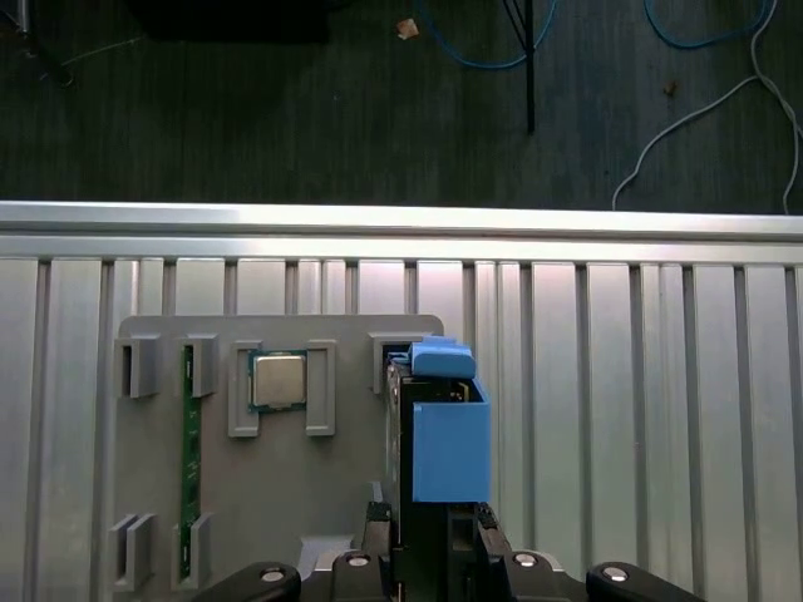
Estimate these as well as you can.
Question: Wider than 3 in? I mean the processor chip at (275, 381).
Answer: No.

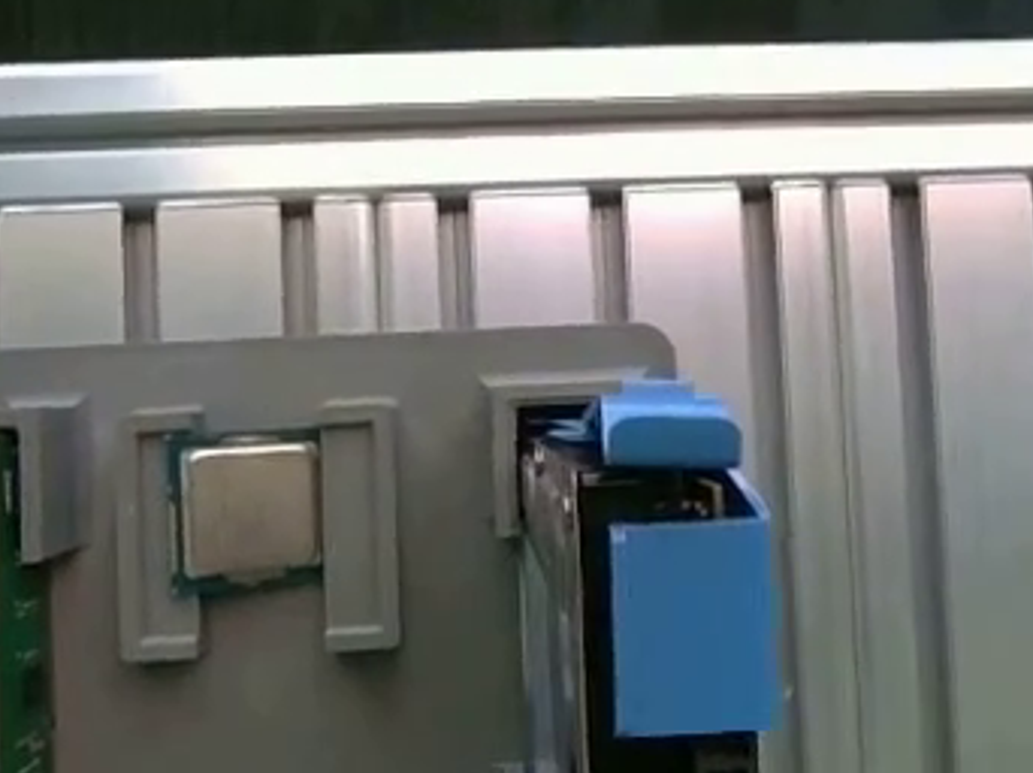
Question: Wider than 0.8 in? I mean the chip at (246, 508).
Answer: Yes.

